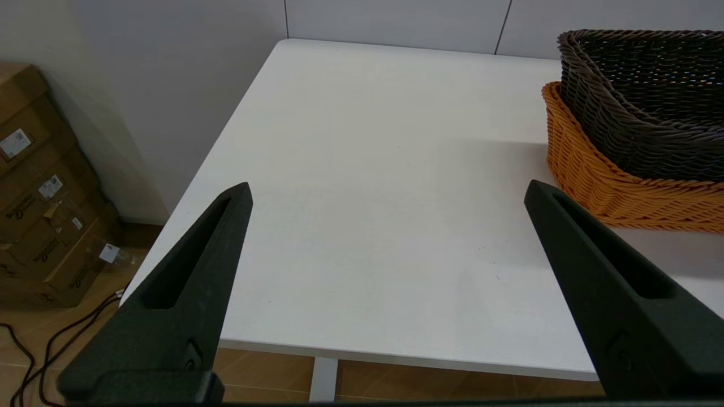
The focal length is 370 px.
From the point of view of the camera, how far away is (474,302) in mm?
322

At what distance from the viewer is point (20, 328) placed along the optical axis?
102.7 cm

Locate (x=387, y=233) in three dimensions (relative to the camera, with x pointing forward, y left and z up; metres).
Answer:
(0.371, -0.020, -0.026)

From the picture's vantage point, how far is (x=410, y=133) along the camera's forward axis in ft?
1.639

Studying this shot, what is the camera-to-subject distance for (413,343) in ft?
0.958

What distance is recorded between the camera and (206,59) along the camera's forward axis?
2.494 feet

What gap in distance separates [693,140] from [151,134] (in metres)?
1.040

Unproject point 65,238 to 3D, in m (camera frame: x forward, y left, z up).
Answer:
(1.018, 0.852, -0.084)

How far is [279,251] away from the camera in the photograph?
1.141ft

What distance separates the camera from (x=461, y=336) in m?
0.299

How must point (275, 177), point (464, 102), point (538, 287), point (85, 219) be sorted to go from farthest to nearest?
point (85, 219) > point (464, 102) > point (275, 177) > point (538, 287)

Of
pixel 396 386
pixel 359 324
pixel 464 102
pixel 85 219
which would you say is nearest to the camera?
pixel 359 324

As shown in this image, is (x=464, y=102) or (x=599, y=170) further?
(x=464, y=102)

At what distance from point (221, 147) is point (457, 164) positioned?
0.297m

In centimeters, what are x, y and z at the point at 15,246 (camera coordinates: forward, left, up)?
(88.7, 86.2, -9.4)

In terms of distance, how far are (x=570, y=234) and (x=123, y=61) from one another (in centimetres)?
95.8

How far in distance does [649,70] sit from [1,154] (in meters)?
1.232

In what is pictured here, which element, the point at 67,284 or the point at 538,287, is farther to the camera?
the point at 67,284

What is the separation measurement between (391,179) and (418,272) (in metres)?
0.131

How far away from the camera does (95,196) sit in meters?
1.102

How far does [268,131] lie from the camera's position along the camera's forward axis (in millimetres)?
483

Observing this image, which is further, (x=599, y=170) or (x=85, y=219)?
(x=85, y=219)

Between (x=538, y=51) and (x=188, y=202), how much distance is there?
0.678 meters
